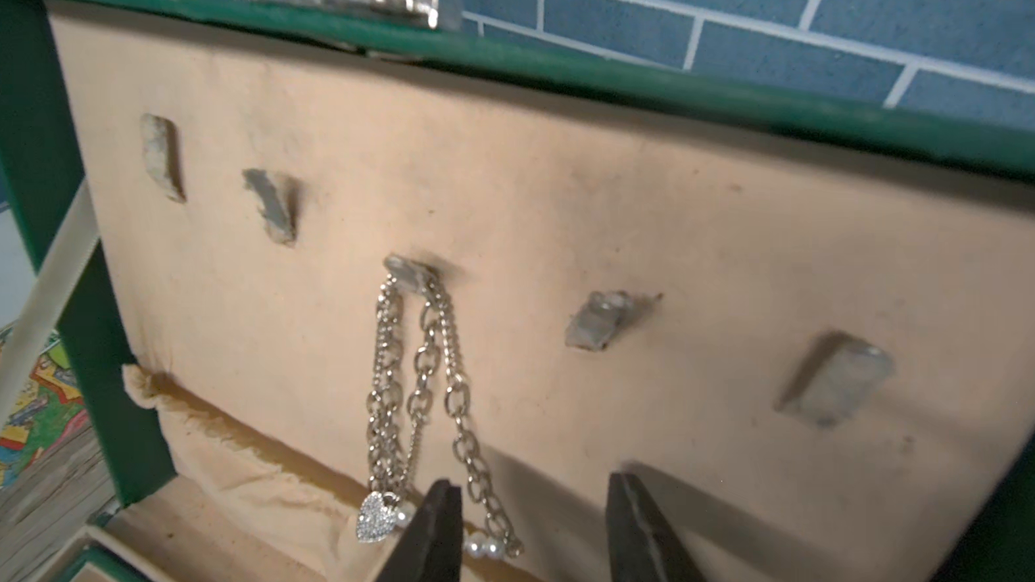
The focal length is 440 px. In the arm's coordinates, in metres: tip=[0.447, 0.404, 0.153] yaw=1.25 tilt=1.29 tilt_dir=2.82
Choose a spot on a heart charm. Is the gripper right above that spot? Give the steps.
Heart charm: pixel (375, 523)
Where the gripper would land: (526, 523)
Offset right in the picture ≈ -0.041 m
Offset up in the picture ≈ 0.003 m
Picture right, in the arm's axes = (cos(yaw), sin(yaw)) = (cos(1.25), sin(1.25)) = (0.315, 0.949)
Picture up, in the arm's axes = (-sin(yaw), cos(yaw)) = (-0.949, 0.315)
Move = offset right * picture right + offset up * picture up = -0.041 * (0.315, 0.949) + 0.003 * (-0.949, 0.315) = (-0.016, -0.038) m
Goal = tip + move = (0.447, 0.404) + (-0.016, -0.038) = (0.431, 0.366) m
Distance to move = sqrt((-0.016)^2 + (-0.038)^2) = 0.041 m
Lined up (within 0.02 m)? 0.041 >= 0.02, so no
